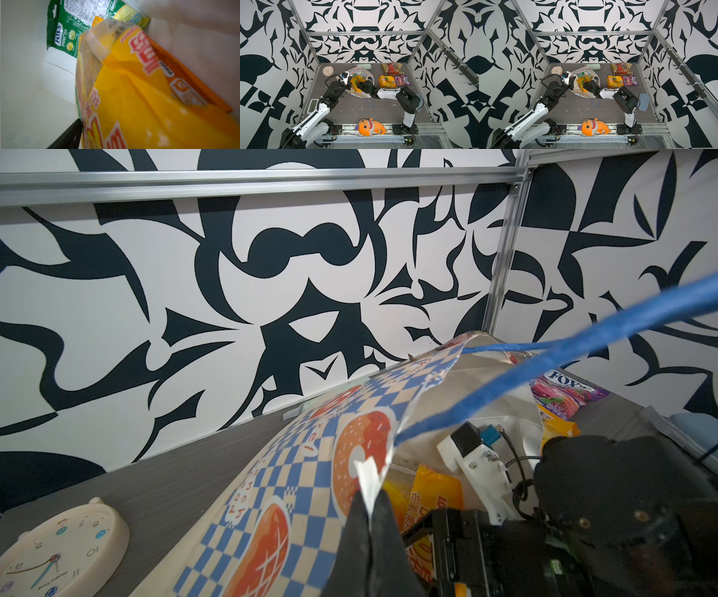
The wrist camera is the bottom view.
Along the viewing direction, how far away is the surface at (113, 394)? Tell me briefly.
Approximately 432 millimetres.
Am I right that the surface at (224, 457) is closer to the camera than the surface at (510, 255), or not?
Yep.
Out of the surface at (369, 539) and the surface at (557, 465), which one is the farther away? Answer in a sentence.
The surface at (557, 465) is the farther one.
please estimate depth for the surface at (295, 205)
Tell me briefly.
Somewhere near 454 millimetres.
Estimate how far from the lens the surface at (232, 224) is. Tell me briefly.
Approximately 420 millimetres.
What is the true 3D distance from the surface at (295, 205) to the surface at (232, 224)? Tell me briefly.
Estimated: 114 millimetres.
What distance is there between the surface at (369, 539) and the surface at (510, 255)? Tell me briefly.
About 878 millimetres.
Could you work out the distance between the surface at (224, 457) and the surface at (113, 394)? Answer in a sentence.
It comes to 208 millimetres.
